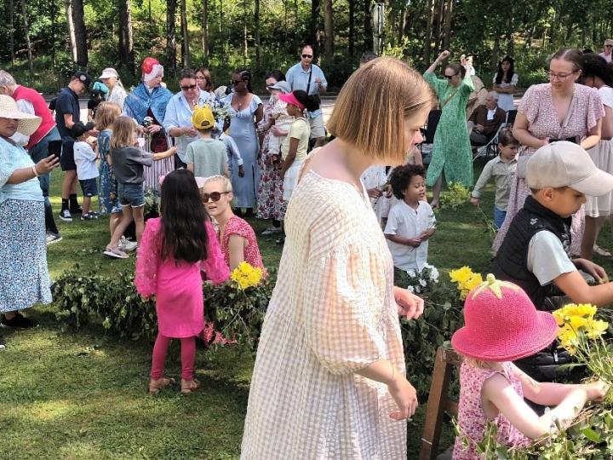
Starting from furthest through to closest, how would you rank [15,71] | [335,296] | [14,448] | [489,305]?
[15,71] > [14,448] > [489,305] > [335,296]

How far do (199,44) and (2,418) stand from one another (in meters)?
35.7

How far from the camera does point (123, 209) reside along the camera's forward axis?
315 inches

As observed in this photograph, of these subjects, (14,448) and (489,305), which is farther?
(14,448)

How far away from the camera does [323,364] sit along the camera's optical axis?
2117 millimetres

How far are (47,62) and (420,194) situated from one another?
3480 cm

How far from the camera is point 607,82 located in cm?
672

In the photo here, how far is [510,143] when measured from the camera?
8027 millimetres

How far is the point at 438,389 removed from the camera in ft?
10.3

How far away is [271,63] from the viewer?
34.6 meters

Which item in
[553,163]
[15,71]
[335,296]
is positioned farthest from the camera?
[15,71]

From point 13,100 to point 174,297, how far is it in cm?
201

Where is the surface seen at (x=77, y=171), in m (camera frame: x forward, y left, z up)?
(9.70, 2.87, 0.73)

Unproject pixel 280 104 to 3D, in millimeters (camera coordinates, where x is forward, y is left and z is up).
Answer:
(8792, 295, 1420)

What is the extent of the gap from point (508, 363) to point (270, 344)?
3.25ft

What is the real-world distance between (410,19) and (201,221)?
3171cm

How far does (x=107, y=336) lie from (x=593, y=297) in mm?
3659

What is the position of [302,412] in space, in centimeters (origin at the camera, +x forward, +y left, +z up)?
(221, 1, -52)

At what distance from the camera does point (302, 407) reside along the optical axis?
2.21m

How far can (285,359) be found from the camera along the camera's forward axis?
7.37ft

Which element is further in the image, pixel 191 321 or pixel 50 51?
pixel 50 51

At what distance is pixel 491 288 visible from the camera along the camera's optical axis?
2.61m
